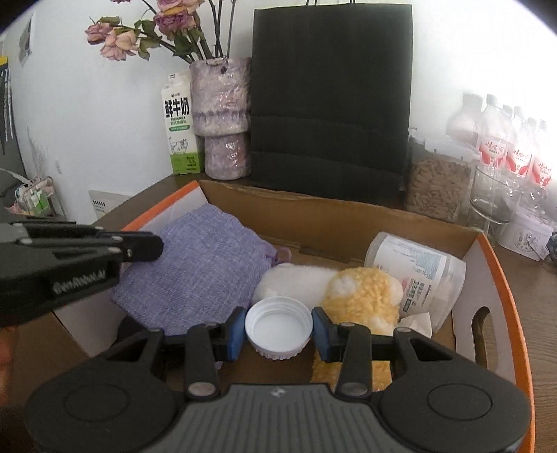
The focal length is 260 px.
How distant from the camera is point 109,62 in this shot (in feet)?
1.760

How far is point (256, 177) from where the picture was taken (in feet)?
1.492

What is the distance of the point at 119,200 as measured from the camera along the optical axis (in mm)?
893

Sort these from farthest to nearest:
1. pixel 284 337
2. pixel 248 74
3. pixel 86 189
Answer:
pixel 86 189
pixel 248 74
pixel 284 337

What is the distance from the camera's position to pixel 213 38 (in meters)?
0.342

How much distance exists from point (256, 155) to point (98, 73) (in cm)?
76.3

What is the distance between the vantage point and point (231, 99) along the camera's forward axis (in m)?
0.389

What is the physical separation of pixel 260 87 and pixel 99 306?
0.380m

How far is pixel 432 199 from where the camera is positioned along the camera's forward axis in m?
0.346

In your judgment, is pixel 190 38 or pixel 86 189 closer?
pixel 190 38

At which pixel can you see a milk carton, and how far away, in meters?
(179, 129), 0.478 meters

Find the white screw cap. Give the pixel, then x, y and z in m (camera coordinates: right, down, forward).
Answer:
(279, 326), at (0.000, 0.040, 0.135)

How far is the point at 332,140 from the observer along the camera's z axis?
363 mm

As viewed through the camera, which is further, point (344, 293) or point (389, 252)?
point (389, 252)

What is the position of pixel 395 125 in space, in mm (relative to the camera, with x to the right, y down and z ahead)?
(162, -175, 303)

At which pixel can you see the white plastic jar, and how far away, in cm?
(418, 272), 17.6 cm

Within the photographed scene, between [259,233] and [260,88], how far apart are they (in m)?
0.247

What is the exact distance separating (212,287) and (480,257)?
0.240 m

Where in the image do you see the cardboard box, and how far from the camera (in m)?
(348, 223), 0.255 m

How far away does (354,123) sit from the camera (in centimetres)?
33.2

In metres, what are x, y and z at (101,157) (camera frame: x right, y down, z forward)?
(-0.700, -0.372, 0.799)
